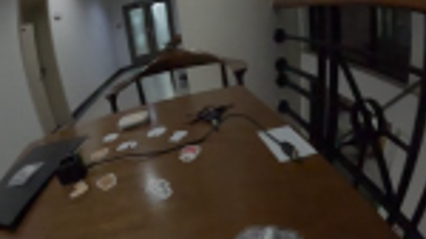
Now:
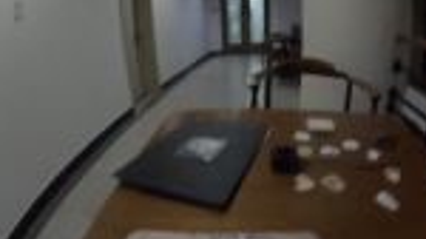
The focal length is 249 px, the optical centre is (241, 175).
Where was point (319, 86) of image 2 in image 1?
[201, 76]
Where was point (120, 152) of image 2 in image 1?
hidden
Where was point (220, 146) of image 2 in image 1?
[35, 169]
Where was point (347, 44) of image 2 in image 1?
[221, 27]
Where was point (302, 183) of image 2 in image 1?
[78, 189]
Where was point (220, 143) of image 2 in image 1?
[36, 166]
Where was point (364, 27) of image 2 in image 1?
[236, 5]
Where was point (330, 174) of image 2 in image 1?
[108, 173]
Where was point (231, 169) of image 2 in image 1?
[30, 190]
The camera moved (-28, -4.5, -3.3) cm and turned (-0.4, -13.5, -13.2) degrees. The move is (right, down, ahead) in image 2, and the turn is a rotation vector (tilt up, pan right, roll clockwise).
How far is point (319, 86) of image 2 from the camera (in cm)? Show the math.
In image 1: (201, 76)
Lens distortion: too large to triangulate
Estimated depth ≈ 166.7 cm
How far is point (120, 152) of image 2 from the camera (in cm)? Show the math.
In image 1: hidden, so can't triangulate
Estimated depth ≈ 217.8 cm
